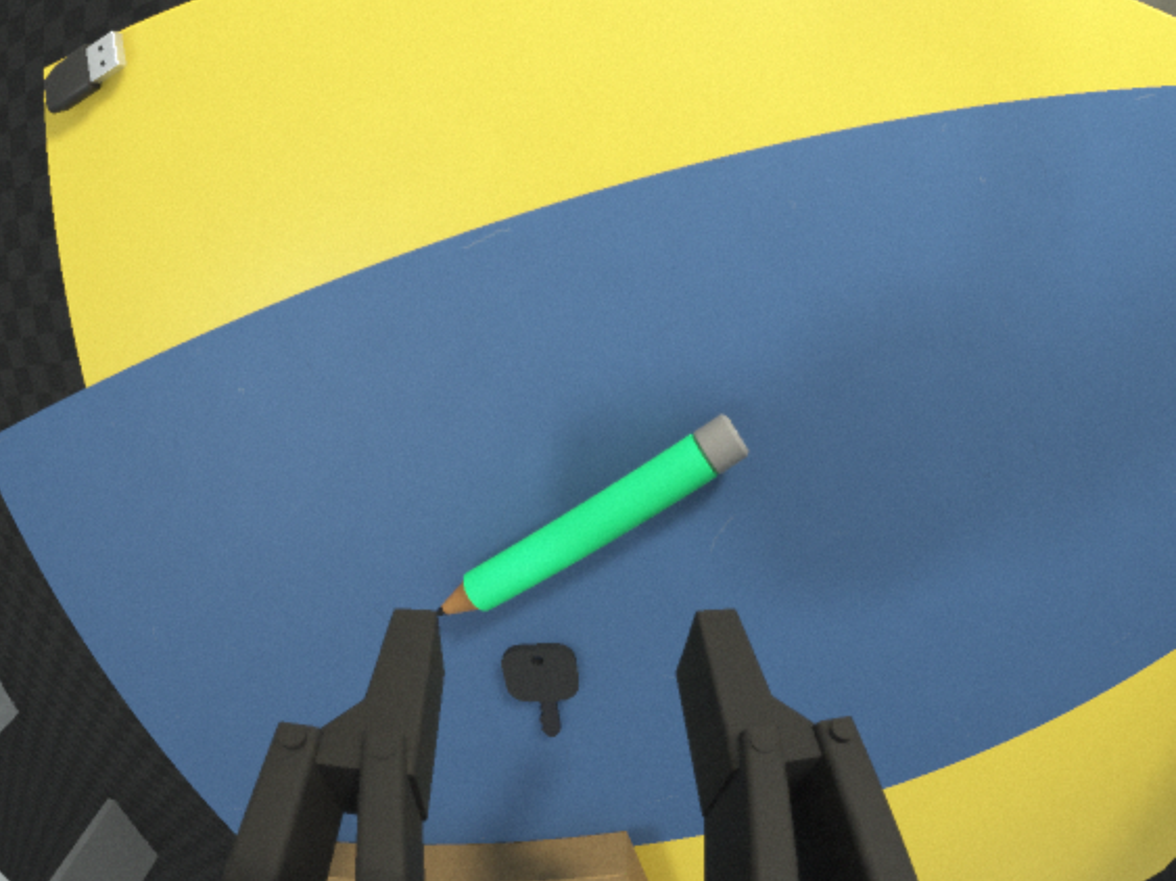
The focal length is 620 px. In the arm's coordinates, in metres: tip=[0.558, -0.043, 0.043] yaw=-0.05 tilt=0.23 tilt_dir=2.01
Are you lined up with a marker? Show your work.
Marker: at (602, 518)
Going straight down, the gripper lands at: (572, 550)
Gap right in the picture ≈ 0.007 m
Gap up in the picture ≈ 0.010 m
Picture right, in the arm's axes = (cos(yaw), sin(yaw)) = (cos(-0.05), sin(-0.05)) = (0.999, -0.050)
Picture up, in the arm's axes = (-sin(yaw), cos(yaw)) = (0.050, 0.999)
Move = gap right * picture right + gap up * picture up = 0.007 * (0.999, -0.050) + 0.010 * (0.050, 0.999) = (0.007, 0.010) m
New position = tip + move = (0.558, -0.043) + (0.007, 0.010) = (0.565, -0.033) m
Distance to move = sqrt(0.007^2 + 0.010^2) = 0.012 m
Lined up (within 0.02 m)? 0.012 < 0.02, so yes
